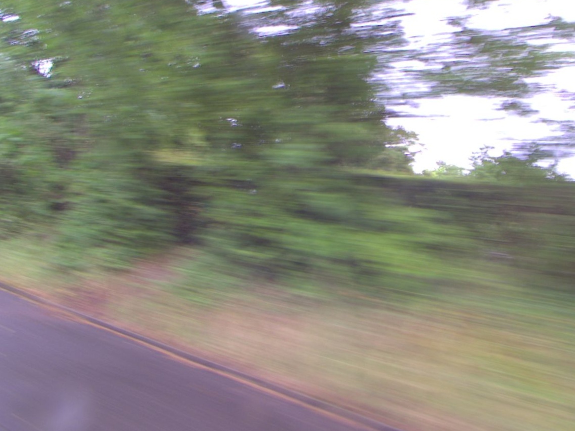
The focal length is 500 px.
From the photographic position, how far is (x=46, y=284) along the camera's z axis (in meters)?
8.10

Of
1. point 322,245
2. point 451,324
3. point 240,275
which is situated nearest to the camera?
point 451,324

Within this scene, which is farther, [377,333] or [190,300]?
[190,300]

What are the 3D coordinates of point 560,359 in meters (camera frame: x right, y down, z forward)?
(2.21, 1.13, 3.77)

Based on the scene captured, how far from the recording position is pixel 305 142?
641cm

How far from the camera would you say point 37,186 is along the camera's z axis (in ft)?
31.3

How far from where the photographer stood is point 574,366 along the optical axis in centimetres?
367

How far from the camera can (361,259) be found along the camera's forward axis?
531 cm

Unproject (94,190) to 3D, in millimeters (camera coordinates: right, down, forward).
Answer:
(-2971, -355, 8309)

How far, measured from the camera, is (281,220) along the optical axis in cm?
575

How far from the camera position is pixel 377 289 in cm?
519

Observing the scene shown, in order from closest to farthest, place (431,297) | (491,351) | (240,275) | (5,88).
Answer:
1. (491,351)
2. (431,297)
3. (240,275)
4. (5,88)

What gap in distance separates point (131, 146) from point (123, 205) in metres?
1.29

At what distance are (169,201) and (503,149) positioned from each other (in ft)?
25.2

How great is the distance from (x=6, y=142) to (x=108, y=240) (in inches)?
126

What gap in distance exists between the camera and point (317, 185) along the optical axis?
17.4ft

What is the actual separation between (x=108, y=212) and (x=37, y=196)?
119 inches

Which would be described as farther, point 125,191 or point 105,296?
point 125,191

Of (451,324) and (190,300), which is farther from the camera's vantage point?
(190,300)

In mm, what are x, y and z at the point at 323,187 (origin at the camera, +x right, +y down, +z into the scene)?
(422, -302, 5646)

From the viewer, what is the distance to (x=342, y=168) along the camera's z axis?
6.05 metres

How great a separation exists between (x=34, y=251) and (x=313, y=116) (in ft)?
22.5

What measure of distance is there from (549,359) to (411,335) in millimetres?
1220
